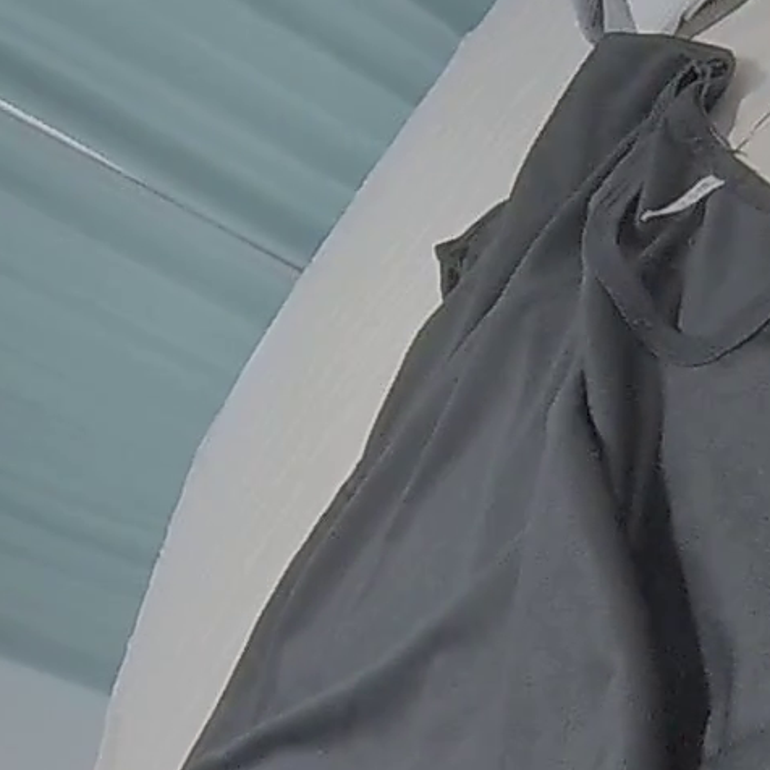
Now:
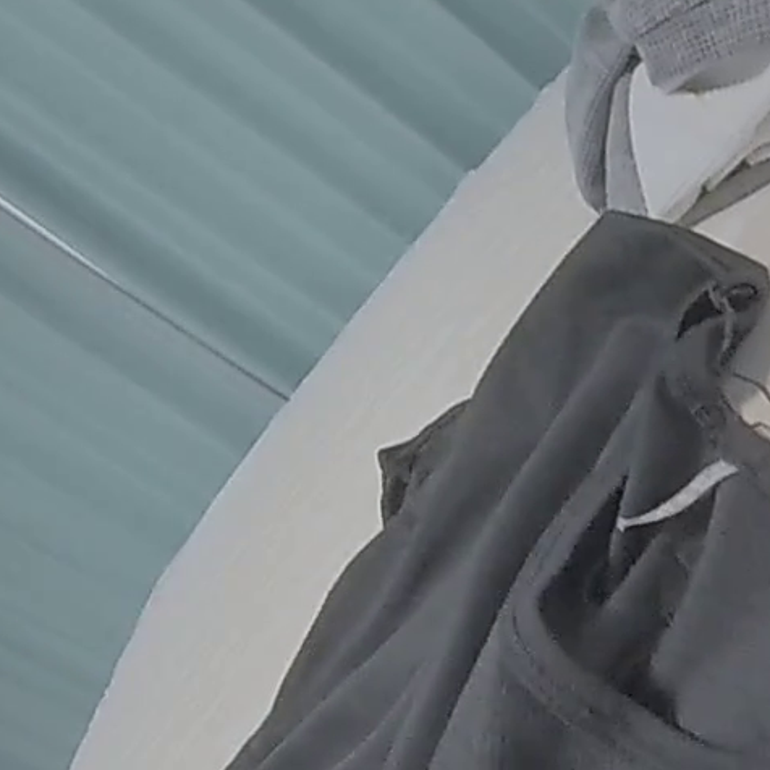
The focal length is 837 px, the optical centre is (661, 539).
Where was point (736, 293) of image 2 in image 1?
[711, 66]
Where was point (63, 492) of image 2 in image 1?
[95, 378]
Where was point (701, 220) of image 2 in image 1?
[681, 35]
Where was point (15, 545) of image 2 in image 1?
[52, 435]
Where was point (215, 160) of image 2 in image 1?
[217, 44]
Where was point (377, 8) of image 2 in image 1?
out of view
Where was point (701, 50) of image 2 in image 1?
out of view
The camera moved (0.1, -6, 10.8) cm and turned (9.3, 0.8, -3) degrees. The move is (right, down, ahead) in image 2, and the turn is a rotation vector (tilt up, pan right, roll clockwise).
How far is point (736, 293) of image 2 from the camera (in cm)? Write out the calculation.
In image 1: (711, 66)
Lens distortion: too large to triangulate
Estimated depth: about 23.6 cm
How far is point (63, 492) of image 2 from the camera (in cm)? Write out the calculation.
In image 1: (95, 378)
Lens distortion: too large to triangulate
Estimated depth: about 160.0 cm
